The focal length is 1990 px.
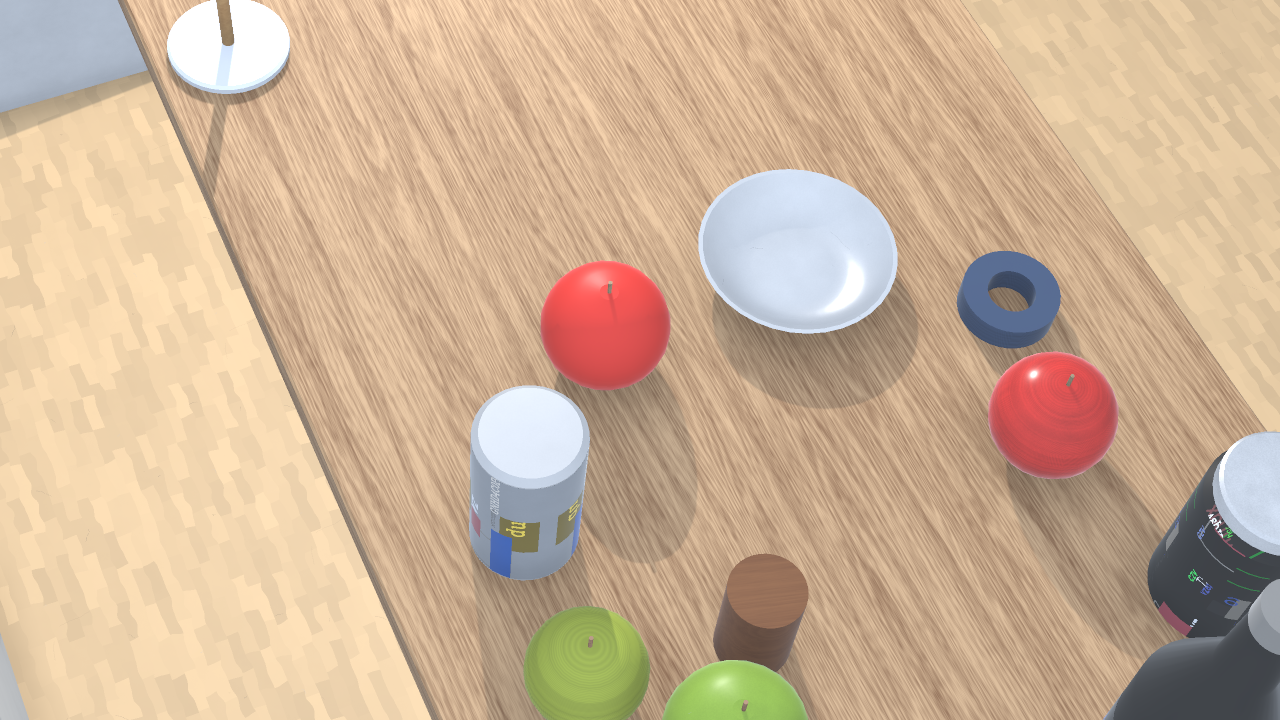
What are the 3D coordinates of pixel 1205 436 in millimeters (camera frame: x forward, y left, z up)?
(1278, -363, -49)

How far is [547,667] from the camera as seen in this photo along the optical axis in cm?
109.6

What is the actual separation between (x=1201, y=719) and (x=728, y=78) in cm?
63.0

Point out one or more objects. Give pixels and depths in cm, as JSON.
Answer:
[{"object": "bowl", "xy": [797, 251], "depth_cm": 132.6}]

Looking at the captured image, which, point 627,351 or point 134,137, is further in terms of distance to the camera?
point 134,137

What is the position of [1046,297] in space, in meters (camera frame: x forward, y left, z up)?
(1.303, -0.266, 0.041)

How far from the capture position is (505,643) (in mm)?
1163

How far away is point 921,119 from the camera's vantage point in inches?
55.14

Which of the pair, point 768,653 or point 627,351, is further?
point 627,351

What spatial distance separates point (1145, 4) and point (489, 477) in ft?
6.316

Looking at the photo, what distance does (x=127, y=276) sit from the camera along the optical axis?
238.9 centimetres

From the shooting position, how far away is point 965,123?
140.2cm

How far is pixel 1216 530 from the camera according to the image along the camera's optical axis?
1111 millimetres

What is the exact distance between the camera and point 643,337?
121.1cm

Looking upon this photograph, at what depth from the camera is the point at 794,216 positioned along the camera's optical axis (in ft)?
4.393

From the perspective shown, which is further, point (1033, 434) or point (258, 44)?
point (258, 44)

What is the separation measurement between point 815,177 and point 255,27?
40.4 cm

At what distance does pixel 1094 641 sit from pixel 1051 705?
0.171 feet
